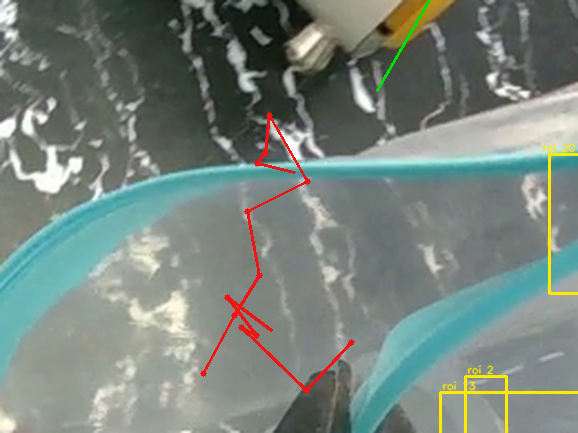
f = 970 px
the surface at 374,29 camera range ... 42.6 cm
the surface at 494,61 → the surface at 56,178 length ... 28.5 cm
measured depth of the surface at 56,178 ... 45.0 cm
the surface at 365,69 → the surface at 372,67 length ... 0.5 cm
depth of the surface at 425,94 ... 56.1 cm
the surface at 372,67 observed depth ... 55.1 cm
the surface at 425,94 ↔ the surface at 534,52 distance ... 9.8 cm
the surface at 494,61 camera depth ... 59.4 cm
